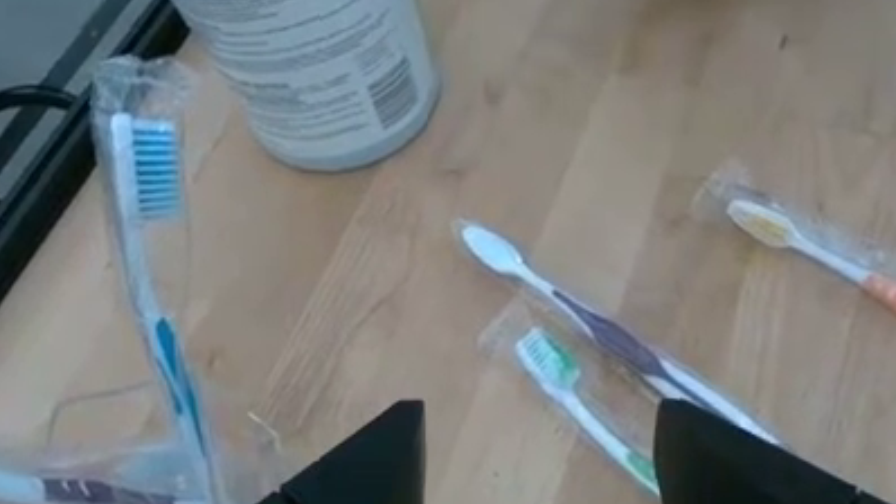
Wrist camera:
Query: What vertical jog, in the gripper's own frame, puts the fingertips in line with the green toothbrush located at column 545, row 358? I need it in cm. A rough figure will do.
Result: 8 down
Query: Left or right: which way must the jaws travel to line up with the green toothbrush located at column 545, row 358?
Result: right
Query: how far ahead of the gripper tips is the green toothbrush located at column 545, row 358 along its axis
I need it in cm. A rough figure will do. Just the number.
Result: 19
